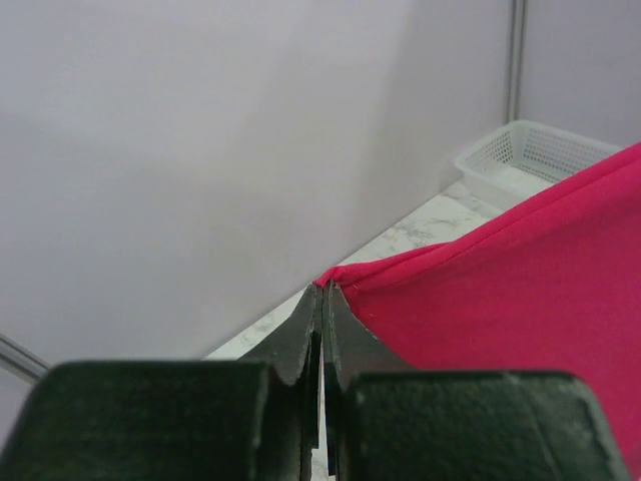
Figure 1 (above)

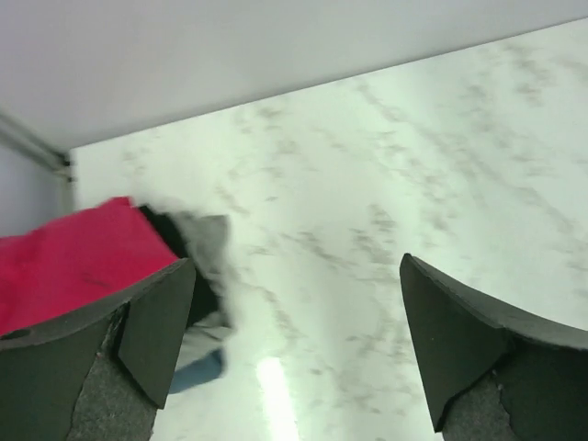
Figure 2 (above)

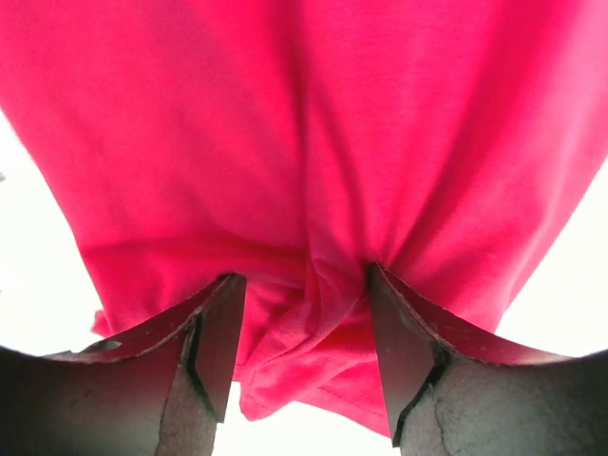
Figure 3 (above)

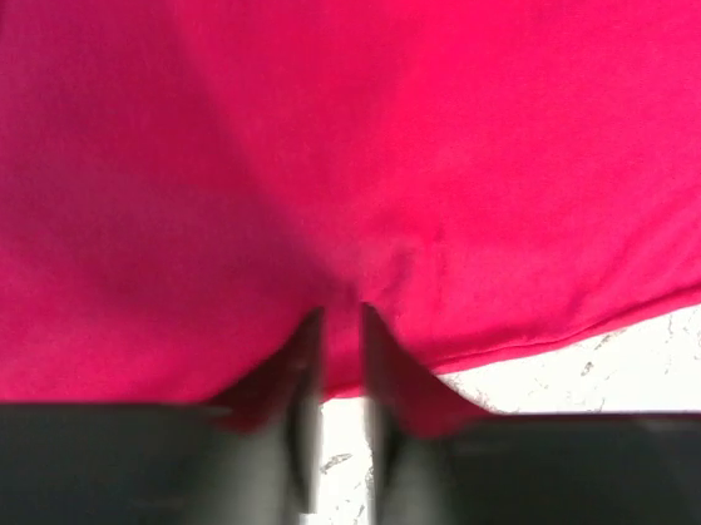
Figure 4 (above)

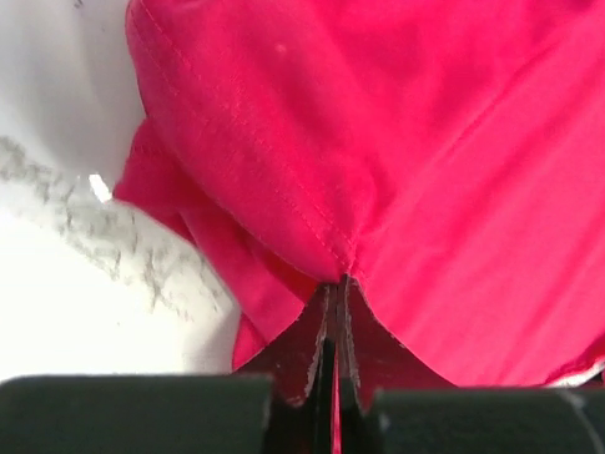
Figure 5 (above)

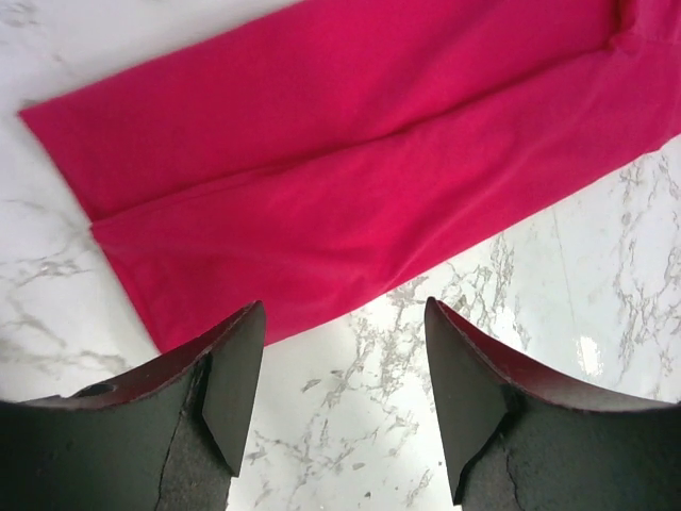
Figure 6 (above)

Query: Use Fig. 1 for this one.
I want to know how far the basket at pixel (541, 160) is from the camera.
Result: Roughly 102.8 cm from the viewpoint.
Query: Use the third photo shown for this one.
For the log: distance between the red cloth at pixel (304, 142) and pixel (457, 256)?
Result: ~6.8 cm
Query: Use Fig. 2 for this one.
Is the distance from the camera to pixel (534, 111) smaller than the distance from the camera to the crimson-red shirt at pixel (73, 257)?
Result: No.
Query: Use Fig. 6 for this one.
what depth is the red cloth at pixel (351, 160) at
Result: I'd estimate 25.6 cm.
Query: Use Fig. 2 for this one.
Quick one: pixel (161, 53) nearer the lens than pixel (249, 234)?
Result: Yes.
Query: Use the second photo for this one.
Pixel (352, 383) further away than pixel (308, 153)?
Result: No.
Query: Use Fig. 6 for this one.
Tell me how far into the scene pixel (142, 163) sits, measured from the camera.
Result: Close to 21.7 cm.
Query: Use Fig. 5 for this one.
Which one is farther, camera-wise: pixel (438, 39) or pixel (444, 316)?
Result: pixel (444, 316)
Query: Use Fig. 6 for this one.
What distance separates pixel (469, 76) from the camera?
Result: The camera is 26.7 cm from pixel (469, 76).
